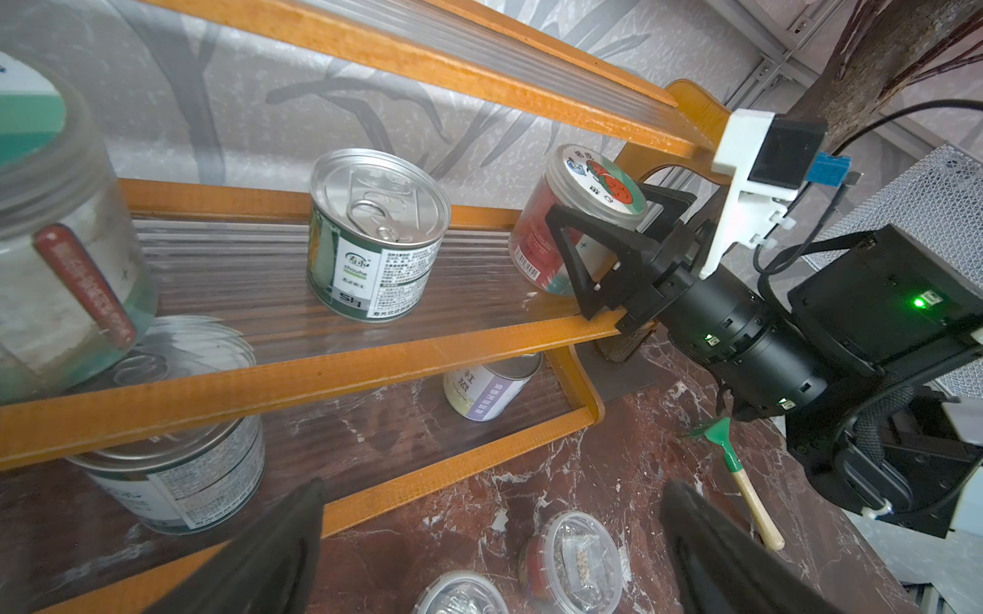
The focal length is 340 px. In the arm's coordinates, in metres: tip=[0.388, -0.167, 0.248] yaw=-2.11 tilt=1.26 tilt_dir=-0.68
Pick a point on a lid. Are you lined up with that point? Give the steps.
Lid: pixel (601, 178)
Where the gripper would land if lowered straight down: (362, 599)
Error right in the picture ~ 0.089 m
Error up in the picture ~ 0.218 m
Picture right, in the arm's axes = (cos(yaw), sin(yaw)) = (cos(-2.11), sin(-2.11)) = (-0.513, -0.858)
Picture up, in the arm's axes = (-sin(yaw), cos(yaw)) = (0.858, -0.513)
Move = error right * picture right + error up * picture up = 0.089 * (-0.513, -0.858) + 0.218 * (0.858, -0.513) = (0.141, -0.188) m
New position = tip + move = (0.388, -0.167) + (0.141, -0.188) = (0.529, -0.355) m
Distance to move = sqrt(0.141**2 + (-0.188)**2) = 0.235 m
Lined up (within 0.02 m)? 0.235 >= 0.02, so no
